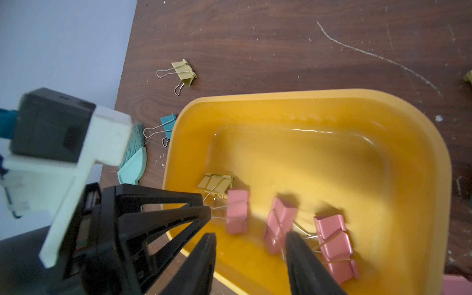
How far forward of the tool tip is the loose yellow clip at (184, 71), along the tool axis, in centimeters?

27.8 centimeters

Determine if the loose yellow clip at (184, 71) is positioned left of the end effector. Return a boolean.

true

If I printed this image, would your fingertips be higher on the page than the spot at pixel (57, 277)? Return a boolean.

true

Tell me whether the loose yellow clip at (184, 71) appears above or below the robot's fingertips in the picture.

above

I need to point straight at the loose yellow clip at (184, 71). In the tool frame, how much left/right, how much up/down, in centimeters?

left by 11.1 centimeters, up by 7.0 centimeters

